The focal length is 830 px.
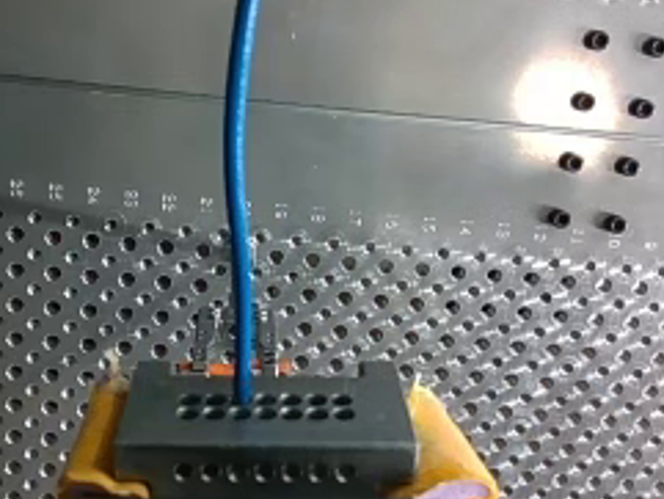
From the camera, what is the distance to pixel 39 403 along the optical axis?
1.490 ft

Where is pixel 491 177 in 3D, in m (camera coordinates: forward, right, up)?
(0.448, 0.083, 0.037)

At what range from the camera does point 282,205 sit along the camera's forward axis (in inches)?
17.34

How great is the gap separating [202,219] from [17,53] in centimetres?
12.3

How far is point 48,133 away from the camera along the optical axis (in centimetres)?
41.8

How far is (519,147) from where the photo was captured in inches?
17.54

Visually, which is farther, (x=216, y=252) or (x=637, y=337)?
(x=637, y=337)

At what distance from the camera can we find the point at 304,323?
46.3 cm

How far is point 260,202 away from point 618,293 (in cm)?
20.3

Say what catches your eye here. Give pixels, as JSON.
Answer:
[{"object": "connector", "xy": [265, 417]}]

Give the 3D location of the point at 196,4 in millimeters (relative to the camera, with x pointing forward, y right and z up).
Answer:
(410, -66, 120)

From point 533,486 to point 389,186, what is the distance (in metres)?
0.20

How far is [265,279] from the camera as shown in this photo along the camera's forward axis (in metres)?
0.45

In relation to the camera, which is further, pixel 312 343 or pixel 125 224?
pixel 312 343

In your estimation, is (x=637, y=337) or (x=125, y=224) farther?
(x=637, y=337)

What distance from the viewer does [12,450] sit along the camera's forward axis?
46.0 centimetres

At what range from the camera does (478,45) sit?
1.410 feet

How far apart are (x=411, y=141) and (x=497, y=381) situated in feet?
0.48
